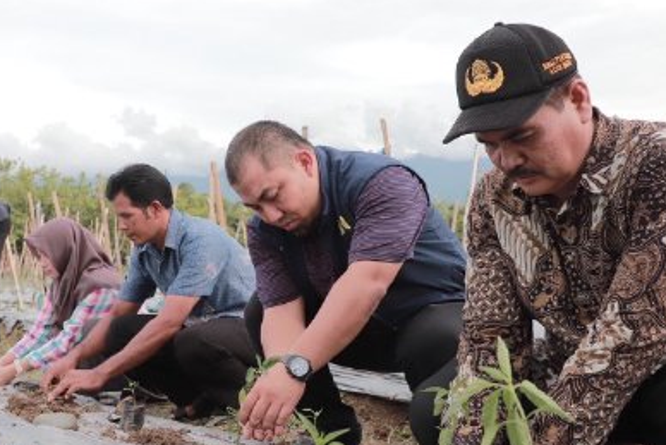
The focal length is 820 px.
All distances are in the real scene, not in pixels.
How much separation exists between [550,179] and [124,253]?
12.1 m

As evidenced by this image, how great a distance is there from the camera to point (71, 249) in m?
4.29

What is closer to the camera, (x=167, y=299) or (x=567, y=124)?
(x=567, y=124)

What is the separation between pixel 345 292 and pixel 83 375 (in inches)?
60.2

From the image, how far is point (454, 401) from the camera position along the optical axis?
991 mm

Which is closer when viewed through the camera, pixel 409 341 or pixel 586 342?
pixel 586 342

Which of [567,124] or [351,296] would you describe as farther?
[351,296]

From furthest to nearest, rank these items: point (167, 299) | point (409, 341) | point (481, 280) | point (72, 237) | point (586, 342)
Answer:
point (72, 237)
point (167, 299)
point (409, 341)
point (481, 280)
point (586, 342)

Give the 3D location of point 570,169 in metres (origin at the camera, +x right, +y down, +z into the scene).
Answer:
(0.46, -0.10, 1.64)

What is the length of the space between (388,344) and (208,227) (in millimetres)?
1078

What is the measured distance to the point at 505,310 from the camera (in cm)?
186

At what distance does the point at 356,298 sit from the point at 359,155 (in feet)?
1.69

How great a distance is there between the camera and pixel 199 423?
11.3ft

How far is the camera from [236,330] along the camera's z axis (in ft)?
10.8

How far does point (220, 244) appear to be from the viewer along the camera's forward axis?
11.2 feet

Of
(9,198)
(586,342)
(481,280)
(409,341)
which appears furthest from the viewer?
(9,198)

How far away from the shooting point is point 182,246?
3.35 meters

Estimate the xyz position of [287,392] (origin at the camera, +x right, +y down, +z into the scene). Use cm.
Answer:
(-11, 42, 204)

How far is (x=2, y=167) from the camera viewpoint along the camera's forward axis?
115 ft

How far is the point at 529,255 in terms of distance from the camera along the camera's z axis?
1842mm

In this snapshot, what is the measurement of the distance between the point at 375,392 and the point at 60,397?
4.43ft

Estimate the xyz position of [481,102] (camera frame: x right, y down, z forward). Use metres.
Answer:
(0.27, -0.22, 1.55)

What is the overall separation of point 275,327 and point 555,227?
3.42 feet
